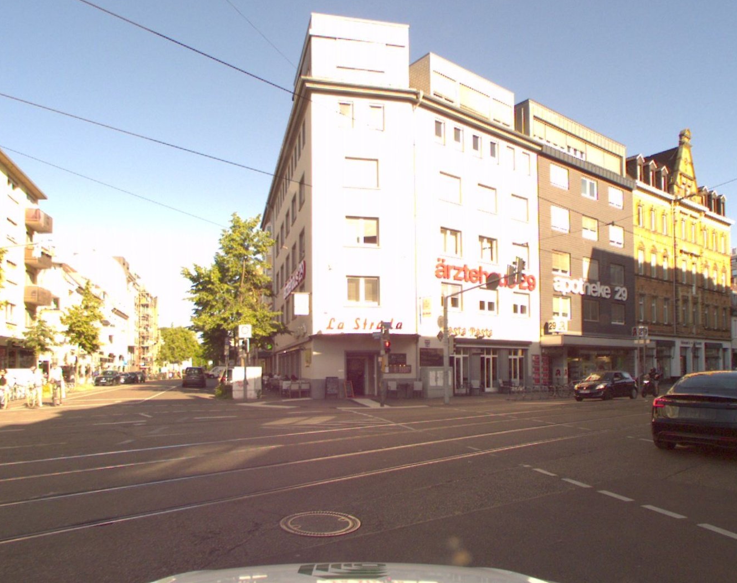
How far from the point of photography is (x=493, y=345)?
3280 cm

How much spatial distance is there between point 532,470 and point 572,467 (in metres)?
0.78

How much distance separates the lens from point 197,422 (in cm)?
1479

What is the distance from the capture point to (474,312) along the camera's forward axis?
1266 inches

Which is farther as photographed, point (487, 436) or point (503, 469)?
point (487, 436)

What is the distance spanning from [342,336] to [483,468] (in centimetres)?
1863

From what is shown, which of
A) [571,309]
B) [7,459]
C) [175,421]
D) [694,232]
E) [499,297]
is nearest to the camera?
[7,459]

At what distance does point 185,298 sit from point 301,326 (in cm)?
664

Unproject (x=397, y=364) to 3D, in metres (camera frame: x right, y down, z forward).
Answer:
(1.50, 3.86, 28.21)

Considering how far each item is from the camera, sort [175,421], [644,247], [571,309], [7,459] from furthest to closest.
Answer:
[644,247] → [571,309] → [175,421] → [7,459]

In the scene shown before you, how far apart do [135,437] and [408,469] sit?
6.75 metres

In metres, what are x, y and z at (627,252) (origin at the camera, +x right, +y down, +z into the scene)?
(20.29, -2.80, 44.47)

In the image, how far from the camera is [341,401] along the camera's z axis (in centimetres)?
2501

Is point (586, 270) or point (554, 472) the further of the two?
point (586, 270)

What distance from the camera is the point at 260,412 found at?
743 inches

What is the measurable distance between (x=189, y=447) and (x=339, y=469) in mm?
3633

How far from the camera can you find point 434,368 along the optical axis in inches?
1131

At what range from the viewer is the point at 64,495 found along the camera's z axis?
232 inches

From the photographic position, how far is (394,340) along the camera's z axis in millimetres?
28328

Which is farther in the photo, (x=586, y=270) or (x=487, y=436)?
(x=586, y=270)

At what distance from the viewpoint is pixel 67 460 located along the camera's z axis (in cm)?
834

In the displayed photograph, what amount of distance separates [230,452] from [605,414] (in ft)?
43.7

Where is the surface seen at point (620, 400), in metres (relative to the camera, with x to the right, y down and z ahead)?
(13.02, 5.65, 28.34)
